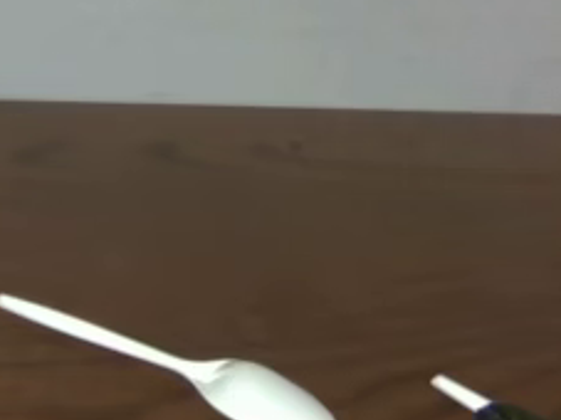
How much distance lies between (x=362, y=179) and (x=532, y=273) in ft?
0.40

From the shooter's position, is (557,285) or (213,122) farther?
(213,122)

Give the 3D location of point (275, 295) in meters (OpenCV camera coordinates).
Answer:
(-0.004, 0.044, 0.435)

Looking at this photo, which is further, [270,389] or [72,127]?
[72,127]

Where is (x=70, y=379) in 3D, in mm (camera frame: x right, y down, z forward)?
(-93, 76, 350)

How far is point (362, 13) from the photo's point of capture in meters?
0.64

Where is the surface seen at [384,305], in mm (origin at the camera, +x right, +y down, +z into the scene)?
(50, 49, 445)

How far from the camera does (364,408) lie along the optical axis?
374mm

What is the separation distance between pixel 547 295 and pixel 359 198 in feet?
0.40

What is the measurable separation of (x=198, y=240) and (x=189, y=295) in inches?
2.11

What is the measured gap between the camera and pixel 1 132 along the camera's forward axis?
545mm

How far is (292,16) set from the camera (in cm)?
62.1

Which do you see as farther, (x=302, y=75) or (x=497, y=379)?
(x=302, y=75)

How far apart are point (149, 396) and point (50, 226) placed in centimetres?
14.4

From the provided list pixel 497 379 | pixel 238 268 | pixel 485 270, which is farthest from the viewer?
pixel 485 270

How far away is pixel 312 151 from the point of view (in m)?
0.59

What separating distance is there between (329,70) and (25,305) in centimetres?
34.8

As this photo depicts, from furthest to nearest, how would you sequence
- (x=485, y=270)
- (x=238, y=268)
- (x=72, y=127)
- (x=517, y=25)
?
(x=517, y=25) → (x=72, y=127) → (x=485, y=270) → (x=238, y=268)

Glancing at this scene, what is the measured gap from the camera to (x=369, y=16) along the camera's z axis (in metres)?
0.64

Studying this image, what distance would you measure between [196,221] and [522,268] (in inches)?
7.25

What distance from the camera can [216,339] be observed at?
15.48 inches

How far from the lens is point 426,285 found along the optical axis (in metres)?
0.47

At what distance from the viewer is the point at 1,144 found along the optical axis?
0.53 meters
